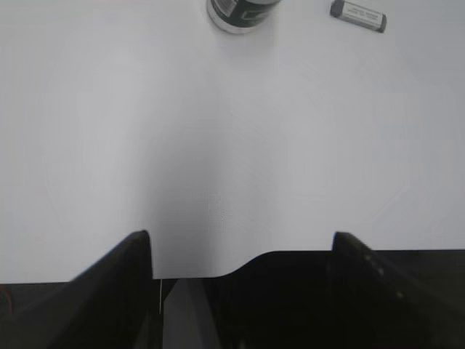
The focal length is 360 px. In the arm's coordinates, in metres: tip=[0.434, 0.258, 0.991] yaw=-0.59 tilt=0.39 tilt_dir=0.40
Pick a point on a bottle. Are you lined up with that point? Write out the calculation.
Bottle: pixel (236, 16)
Where the gripper would land: (185, 189)
Offset right in the image ≈ 0.039 m
Offset up in the image ≈ 0.147 m
Image right, in the arm's axes = (cos(yaw), sin(yaw)) = (cos(-0.59), sin(-0.59)) = (0.831, -0.556)
Image up, in the arm's axes = (-sin(yaw), cos(yaw)) = (0.556, 0.831)
Move = offset right × image right + offset up × image up = 0.039 × (0.831, -0.556) + 0.147 × (0.556, 0.831) = (0.114, 0.100) m
New position = tip + move = (0.434, 0.258) + (0.114, 0.100) = (0.548, 0.358) m
Distance to move = √(0.114² + 0.100²) = 0.152 m
Lined up (within 0.02 m)? 0.152 ≥ 0.02, so no
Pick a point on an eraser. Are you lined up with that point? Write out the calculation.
Eraser: pixel (351, 12)
Where the gripper would land: (185, 189)
Offset right in the image ≈ 0.162 m
Offset up in the image ≈ 0.171 m
Image right, in the arm's axes = (cos(yaw), sin(yaw)) = (cos(-0.59), sin(-0.59)) = (0.831, -0.556)
Image up, in the arm's axes = (-sin(yaw), cos(yaw)) = (0.556, 0.831)
Move = offset right × image right + offset up × image up = 0.162 × (0.831, -0.556) + 0.171 × (0.556, 0.831) = (0.230, 0.052) m
New position = tip + move = (0.434, 0.258) + (0.230, 0.052) = (0.664, 0.310) m
Distance to move = √(0.230² + 0.052²) = 0.236 m
Lined up (within 0.02 m)? 0.236 ≥ 0.02, so no
